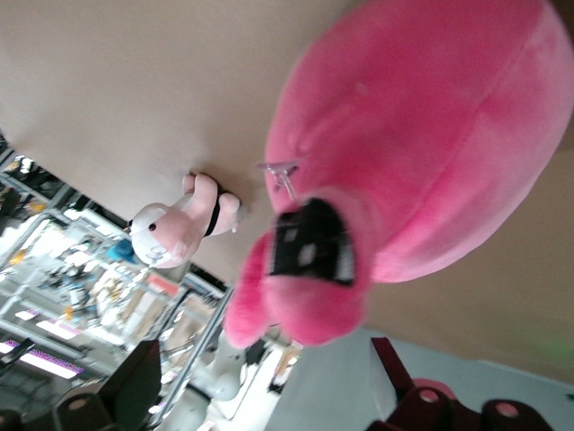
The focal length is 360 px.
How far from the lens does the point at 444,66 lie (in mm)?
145

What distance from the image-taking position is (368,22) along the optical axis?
0.17m

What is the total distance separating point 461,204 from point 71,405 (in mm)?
156

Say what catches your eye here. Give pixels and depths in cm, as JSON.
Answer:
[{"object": "puppy plush", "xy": [181, 223], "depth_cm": 58.2}, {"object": "pink toy", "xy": [427, 148], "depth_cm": 14.5}]

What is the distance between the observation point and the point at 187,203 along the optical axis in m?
0.61

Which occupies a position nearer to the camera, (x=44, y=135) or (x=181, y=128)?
(x=181, y=128)

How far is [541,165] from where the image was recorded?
0.552 feet

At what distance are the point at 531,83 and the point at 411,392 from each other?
13.1cm

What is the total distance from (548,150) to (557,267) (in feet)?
0.81

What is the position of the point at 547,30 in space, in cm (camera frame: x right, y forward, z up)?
(10.6, 14.4, 7.5)

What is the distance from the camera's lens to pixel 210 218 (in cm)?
61.9

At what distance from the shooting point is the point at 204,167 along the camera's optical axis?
0.59 m

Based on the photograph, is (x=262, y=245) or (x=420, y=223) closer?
(x=420, y=223)

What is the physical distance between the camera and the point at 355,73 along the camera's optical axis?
0.16 metres

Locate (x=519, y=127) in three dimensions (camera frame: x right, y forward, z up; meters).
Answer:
(0.098, 0.148, 0.037)

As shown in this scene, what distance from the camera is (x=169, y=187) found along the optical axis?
0.81 m

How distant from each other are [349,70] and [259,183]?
38.1cm

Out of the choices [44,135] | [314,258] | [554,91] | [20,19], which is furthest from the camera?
[44,135]
